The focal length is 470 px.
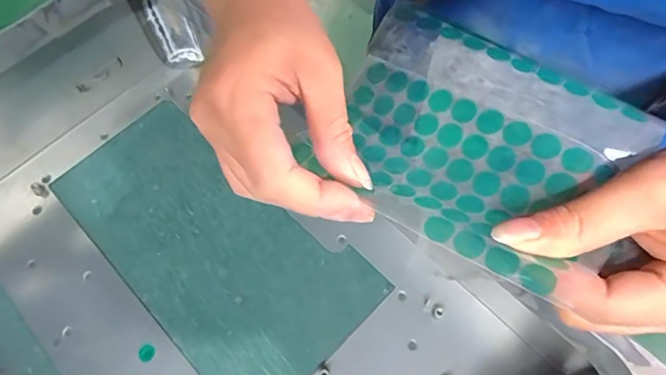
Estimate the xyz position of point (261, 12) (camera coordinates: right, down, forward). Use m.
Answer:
(-0.029, -0.071, 0.189)

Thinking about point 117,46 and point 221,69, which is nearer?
point 221,69

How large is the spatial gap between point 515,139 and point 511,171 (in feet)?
0.05

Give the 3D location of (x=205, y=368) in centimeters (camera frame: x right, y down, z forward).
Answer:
(-9.2, 13.0, 34.1)

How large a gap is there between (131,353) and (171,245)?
0.279 ft

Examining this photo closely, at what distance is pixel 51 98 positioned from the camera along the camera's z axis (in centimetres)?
39.1

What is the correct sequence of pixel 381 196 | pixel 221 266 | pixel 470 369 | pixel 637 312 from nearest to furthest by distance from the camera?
pixel 637 312, pixel 381 196, pixel 470 369, pixel 221 266

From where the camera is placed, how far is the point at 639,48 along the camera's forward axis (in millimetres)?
331

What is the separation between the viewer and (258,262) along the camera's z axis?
1.236 feet

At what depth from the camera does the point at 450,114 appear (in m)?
0.22

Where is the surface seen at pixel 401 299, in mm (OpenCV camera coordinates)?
(51, 84, 357)

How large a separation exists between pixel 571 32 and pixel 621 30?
0.100 feet

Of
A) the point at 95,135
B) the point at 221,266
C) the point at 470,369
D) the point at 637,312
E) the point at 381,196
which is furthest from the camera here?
the point at 95,135

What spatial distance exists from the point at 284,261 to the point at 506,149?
21.6 centimetres

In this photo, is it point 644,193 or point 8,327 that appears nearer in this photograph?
point 644,193

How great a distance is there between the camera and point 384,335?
1.143 feet

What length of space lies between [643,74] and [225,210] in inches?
12.98

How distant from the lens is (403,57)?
0.24m

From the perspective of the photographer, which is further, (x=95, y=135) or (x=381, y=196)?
(x=95, y=135)

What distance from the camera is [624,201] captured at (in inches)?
6.80

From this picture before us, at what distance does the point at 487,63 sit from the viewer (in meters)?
0.23

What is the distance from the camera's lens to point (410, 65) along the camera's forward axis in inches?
9.47

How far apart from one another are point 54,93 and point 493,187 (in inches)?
14.26
